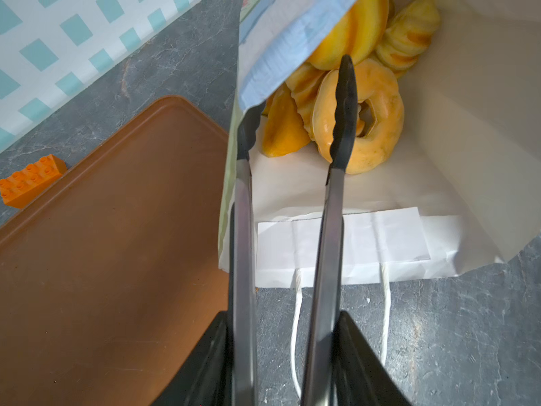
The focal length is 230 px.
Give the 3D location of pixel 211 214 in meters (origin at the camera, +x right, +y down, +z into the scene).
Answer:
(-0.072, 0.012, 0.284)

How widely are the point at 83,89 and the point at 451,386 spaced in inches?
24.33

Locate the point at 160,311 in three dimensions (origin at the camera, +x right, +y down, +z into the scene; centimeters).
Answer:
(-11.7, 10.8, 25.3)

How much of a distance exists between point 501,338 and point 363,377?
0.297 m

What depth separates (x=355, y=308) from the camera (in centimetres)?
25.0

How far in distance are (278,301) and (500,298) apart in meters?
0.251

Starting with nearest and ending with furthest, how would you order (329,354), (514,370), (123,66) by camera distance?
(329,354) < (514,370) < (123,66)

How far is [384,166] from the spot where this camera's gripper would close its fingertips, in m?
0.177

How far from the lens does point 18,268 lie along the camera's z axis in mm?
272

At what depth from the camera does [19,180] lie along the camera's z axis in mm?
289

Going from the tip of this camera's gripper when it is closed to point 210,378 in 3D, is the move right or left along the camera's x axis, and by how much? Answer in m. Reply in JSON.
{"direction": "left", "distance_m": 0.022}

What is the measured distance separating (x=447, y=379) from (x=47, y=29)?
628mm

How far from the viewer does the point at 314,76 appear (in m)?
0.188

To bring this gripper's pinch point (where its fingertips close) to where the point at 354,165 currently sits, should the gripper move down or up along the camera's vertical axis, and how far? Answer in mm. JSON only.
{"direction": "up", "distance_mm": 80}

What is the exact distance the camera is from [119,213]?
287 mm

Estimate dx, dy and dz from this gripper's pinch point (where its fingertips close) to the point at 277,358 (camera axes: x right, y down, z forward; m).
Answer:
(0.004, 0.102, 0.144)

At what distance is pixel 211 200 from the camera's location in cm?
29.0

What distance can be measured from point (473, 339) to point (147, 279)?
1.180 ft

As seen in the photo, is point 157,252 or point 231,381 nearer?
point 231,381

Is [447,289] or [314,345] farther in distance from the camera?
[447,289]

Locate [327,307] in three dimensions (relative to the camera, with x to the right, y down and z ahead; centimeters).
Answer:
(2.0, 3.5, 8.1)

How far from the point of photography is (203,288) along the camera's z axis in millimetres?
259

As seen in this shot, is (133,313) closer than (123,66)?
Yes

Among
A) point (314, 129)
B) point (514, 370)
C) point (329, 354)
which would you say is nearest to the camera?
point (329, 354)

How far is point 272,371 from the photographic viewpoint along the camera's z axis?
23.6 centimetres

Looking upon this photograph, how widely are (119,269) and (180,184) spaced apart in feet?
0.366

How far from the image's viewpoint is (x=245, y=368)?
3.01 inches
